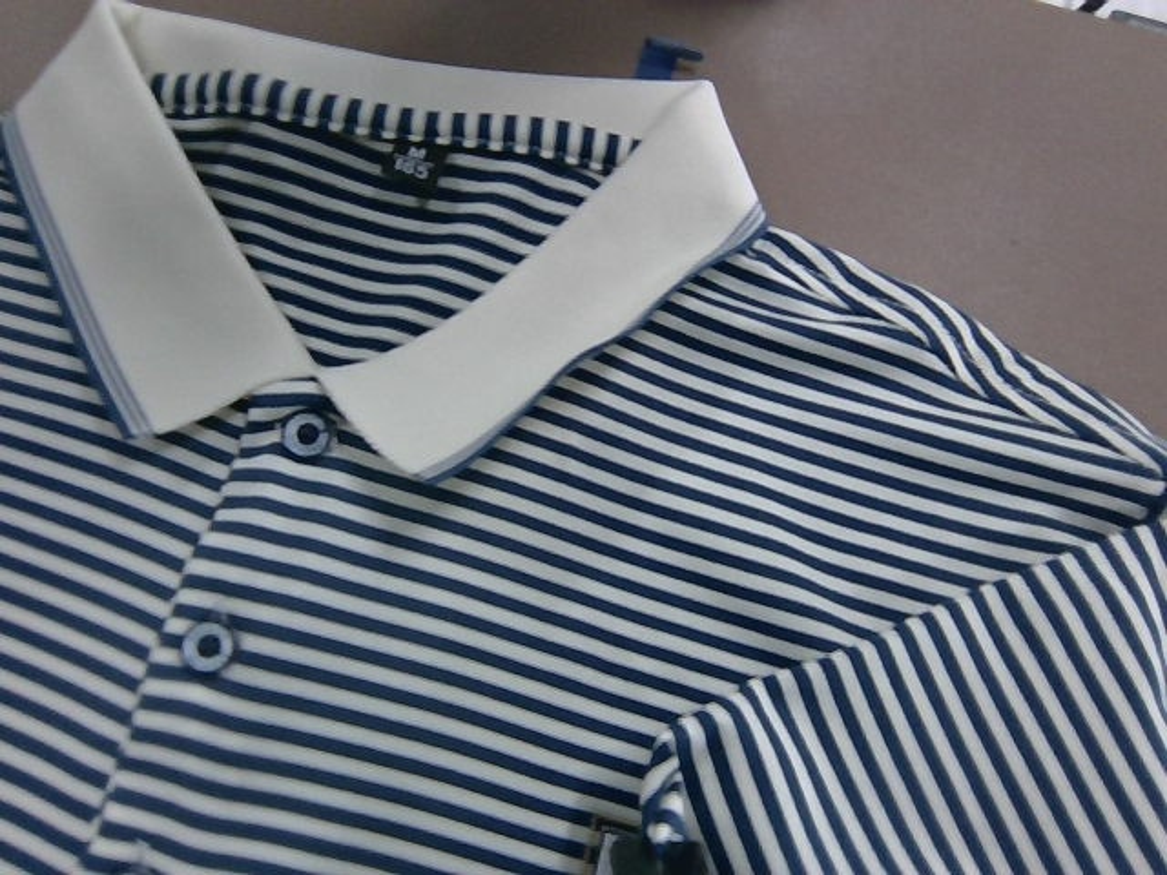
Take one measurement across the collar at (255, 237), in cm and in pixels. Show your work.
True size: about 15.9 cm
Endpoints: (26, 205), (665, 294)
Size in the image = sqrt((665 - 26)^2 + (294 - 205)^2) = 645 px
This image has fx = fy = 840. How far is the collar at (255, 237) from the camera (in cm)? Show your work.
Distance = focal length * true size / size in the image = 840 * 15.9 / 645 = 20.7 cm
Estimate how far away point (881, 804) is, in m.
0.17
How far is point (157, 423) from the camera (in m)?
0.19
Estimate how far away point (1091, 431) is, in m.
0.20
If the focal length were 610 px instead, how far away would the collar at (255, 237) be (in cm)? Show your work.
Distance = focal length * true size / size in the image = 610 * 15.9 / 645 = 15.0 cm
